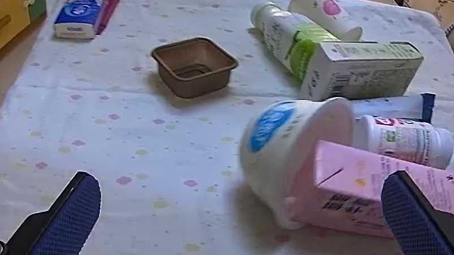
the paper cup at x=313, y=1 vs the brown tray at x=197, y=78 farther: The paper cup.
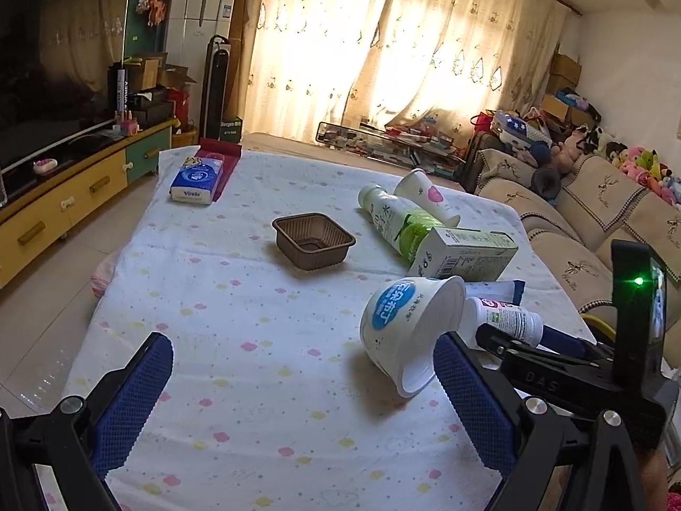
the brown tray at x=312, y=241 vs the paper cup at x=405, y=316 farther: The brown tray.
